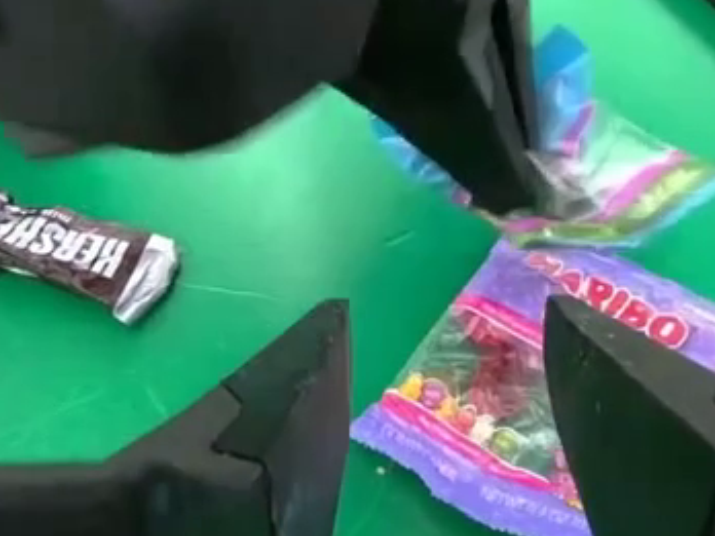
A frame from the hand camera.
[request] Please say distance from gripper finger tip until the dark chocolate bar. Reply in plain English.
[reply] The Euclidean distance from the gripper fingertips to the dark chocolate bar is 13.7 centimeters.
